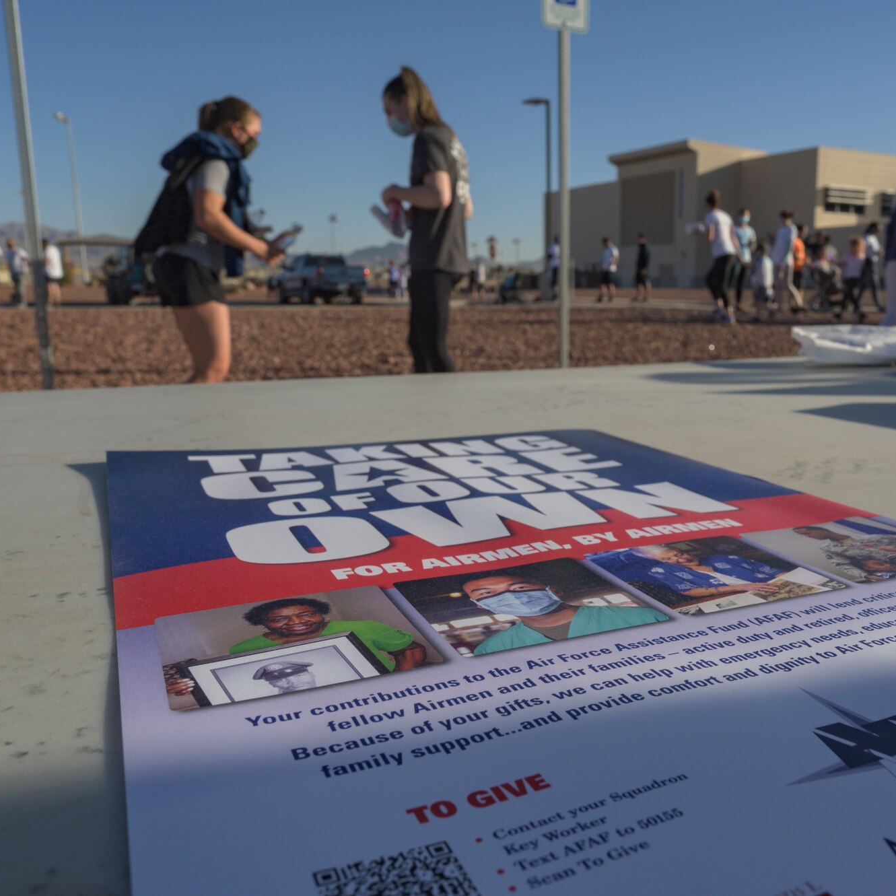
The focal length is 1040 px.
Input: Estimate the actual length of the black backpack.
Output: roughly 0.4 metres
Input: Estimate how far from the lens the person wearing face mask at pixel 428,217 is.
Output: roughly 4.4 metres
